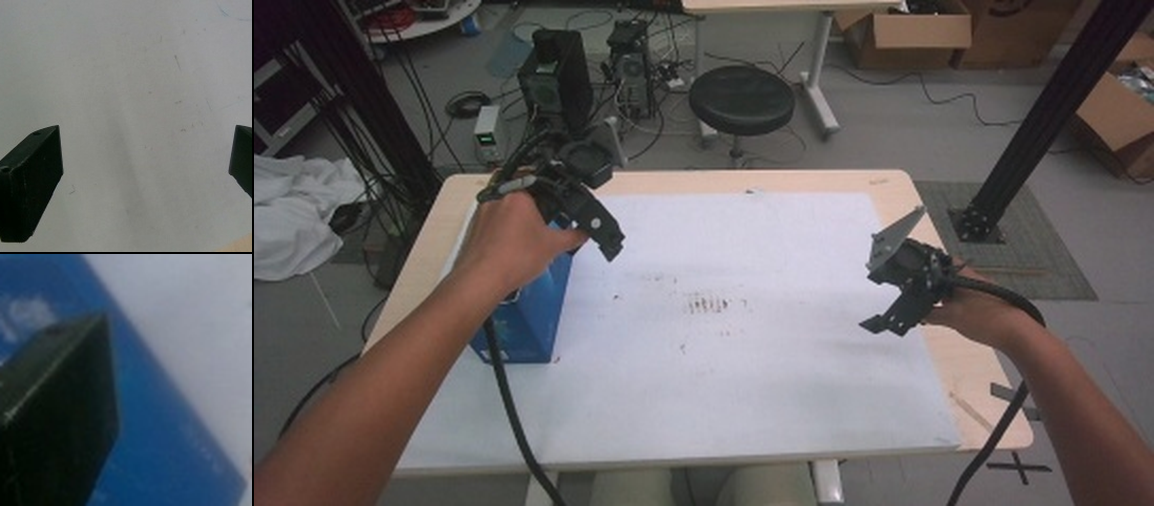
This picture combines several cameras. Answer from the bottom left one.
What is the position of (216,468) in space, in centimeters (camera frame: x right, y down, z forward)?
(4.8, 4.7, 30.0)

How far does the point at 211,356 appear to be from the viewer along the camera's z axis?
320 millimetres

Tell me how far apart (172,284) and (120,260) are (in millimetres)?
33

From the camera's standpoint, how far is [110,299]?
32.9 centimetres

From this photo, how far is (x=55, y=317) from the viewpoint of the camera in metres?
0.250

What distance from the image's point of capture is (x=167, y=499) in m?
0.235

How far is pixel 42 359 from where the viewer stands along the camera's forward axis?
0.088 metres

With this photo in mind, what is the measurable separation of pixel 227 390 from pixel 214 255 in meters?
0.077

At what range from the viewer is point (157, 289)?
1.067 ft

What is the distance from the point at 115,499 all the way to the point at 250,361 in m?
0.140

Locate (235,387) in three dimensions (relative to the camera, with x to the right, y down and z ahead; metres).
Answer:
(0.062, 0.005, 0.319)

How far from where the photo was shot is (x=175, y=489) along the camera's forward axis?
9.74 inches

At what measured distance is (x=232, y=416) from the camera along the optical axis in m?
0.322

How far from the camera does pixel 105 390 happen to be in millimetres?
104

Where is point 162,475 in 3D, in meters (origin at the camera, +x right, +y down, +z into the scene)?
(0.016, 0.040, 0.244)
